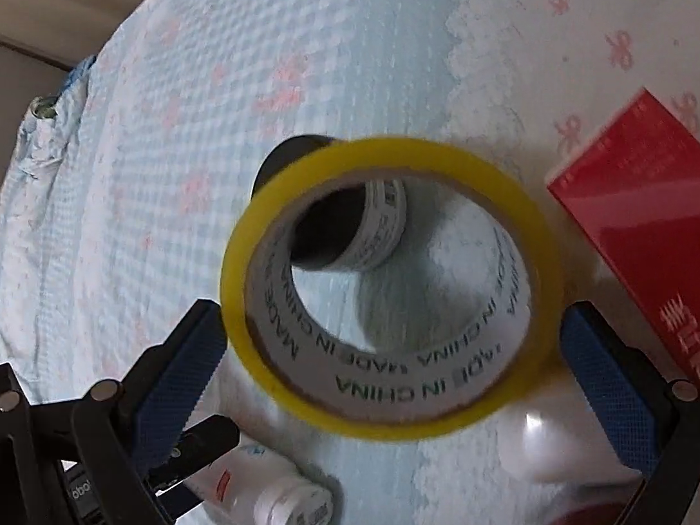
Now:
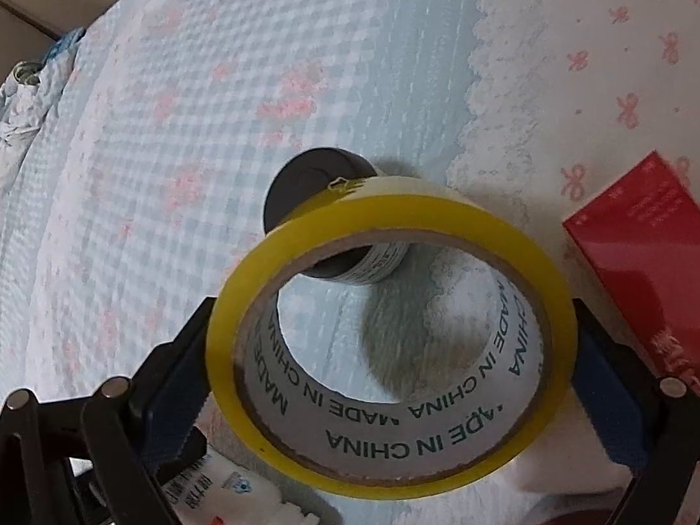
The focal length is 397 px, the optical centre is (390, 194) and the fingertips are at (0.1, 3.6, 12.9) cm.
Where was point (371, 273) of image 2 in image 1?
[369, 254]
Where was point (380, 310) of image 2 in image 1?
[382, 295]
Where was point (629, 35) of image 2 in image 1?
out of view
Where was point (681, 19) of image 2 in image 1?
out of view
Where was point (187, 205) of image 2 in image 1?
[198, 211]
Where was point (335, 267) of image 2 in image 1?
[333, 243]
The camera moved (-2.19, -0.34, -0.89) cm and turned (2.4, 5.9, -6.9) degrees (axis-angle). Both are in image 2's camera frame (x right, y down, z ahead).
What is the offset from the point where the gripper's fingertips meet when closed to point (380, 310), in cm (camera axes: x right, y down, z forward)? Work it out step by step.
Same point in image 1: (382, 295)
Lens distortion: small
Corrected for the turn = (382, 295) rotated by (-2.4, -5.9, 6.9) degrees = (327, 310)
Disparity in x = 327 − 380 = -53 px
Pixels from centre = 327 − 390 = -63 px
Depth = (focal length × move right − pixels from centre × move ahead) ÷ disparity = (397 × (-2.19) − (-63) × (-0.89)) ÷ (-53) = (-869.43 − 56.07) ÷ (-53) = -925.5 ÷ (-53) = 17.5 cm
Right of the camera ≈ -0.5 cm
Down from the camera ≈ 5.3 cm
Offset = (right, down, depth) − fingertips = (-0.5, 5.3, 17.5) − (0.1, 3.6, 12.9) = (-0.6, 1.7, 4.6) cm
Between the fingers? no
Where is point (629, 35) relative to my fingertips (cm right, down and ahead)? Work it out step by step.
Same point in image 1: out of view, so can't triangulate
Estimated depth ≈ 15.4 cm
Right of the camera ≈ 11.5 cm
Down from the camera ≈ -7.7 cm
Offset = (right, down, depth) − fingertips = (11.5, -7.7, 15.4) − (0.1, 3.6, 12.9) = (11.4, -11.3, 2.5) cm
Between the fingers? no
